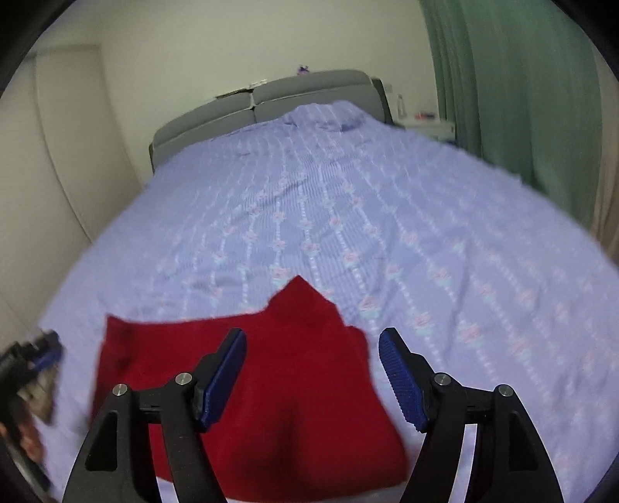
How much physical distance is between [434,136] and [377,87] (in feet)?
1.962

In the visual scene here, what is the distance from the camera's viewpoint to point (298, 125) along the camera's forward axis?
43.36 inches

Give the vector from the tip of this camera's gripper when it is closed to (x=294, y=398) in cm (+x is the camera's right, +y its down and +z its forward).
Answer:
(-1.7, 7.9, 5.8)

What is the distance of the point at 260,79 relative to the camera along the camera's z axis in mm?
1449

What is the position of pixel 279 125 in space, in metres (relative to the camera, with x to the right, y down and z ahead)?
(-0.188, -0.804, 1.189)

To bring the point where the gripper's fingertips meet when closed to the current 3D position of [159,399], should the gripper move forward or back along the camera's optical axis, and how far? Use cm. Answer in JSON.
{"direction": "back", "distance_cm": 7.1}

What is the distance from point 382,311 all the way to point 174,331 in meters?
0.268

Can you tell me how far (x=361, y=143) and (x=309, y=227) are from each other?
54.8 cm

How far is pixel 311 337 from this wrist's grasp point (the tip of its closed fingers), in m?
0.116

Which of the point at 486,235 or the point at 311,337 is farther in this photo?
the point at 486,235

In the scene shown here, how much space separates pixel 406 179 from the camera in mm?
482

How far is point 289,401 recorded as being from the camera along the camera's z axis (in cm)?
18.5

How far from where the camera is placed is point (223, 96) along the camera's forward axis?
1425 millimetres

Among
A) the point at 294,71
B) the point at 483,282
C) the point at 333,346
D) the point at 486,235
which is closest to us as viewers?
the point at 333,346

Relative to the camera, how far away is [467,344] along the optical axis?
0.675ft

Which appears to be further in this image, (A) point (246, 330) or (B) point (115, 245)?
(B) point (115, 245)

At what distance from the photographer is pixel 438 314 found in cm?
23.9

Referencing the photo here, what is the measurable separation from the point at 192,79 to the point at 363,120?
1520 mm

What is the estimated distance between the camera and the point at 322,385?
193 mm

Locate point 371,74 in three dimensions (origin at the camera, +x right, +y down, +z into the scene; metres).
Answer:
(0.481, -1.563, 1.434)

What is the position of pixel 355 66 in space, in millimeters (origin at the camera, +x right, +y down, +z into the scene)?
(344, -1603, 1395)

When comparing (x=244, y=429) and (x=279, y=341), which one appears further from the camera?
(x=279, y=341)

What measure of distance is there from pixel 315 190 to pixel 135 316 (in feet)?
1.438

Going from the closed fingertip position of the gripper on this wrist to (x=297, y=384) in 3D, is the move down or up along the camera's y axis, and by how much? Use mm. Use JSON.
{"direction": "down", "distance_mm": 70}

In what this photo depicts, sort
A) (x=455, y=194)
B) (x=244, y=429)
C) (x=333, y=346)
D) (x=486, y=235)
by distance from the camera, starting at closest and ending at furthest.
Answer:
(x=244, y=429)
(x=333, y=346)
(x=486, y=235)
(x=455, y=194)

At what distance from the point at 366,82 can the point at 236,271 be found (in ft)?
5.731

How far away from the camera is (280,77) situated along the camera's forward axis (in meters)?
1.449
